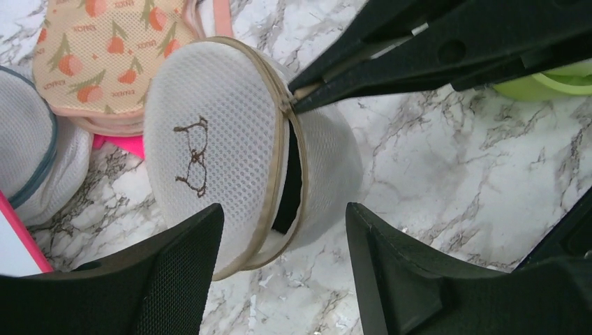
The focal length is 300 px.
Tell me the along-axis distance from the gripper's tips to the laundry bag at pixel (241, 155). 3.3 centimetres
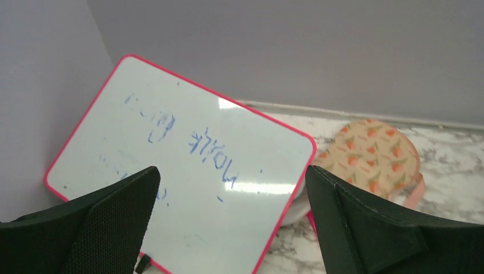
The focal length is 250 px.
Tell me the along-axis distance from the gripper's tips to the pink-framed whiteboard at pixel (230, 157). 15.9 centimetres
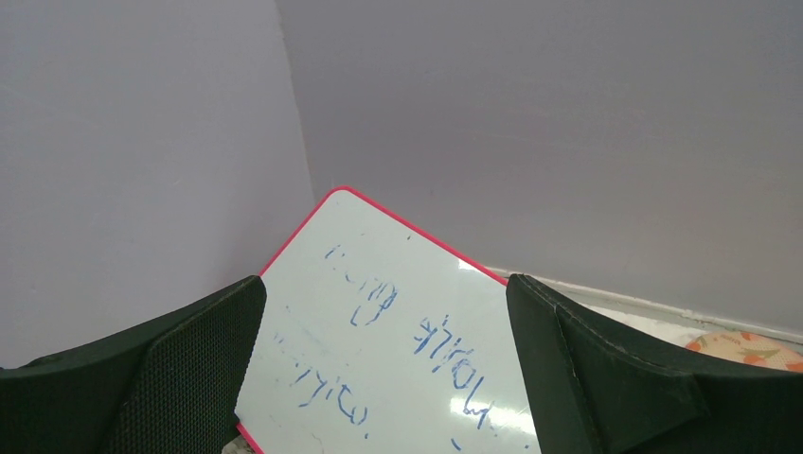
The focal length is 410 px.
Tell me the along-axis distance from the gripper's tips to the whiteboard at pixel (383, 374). 7.7 centimetres
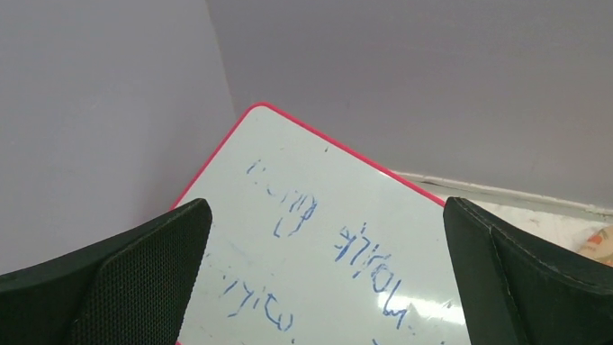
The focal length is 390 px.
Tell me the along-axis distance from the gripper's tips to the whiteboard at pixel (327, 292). 7.3 centimetres
